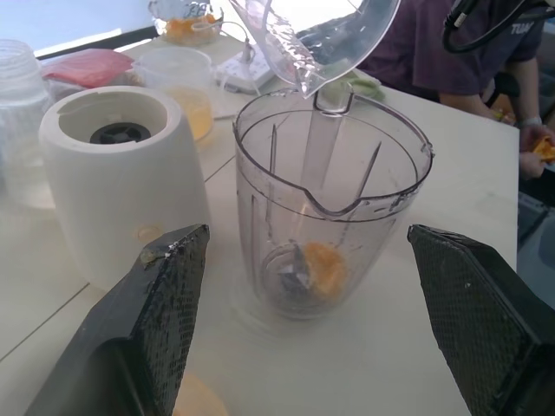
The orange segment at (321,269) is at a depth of 24.2 cm.
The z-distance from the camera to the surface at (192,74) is 45.0 cm.
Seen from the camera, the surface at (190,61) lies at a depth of 46.5 cm.
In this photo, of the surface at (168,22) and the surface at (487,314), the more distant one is the surface at (168,22).
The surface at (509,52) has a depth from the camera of 85.8 cm.
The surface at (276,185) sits 18.3 cm from the camera.
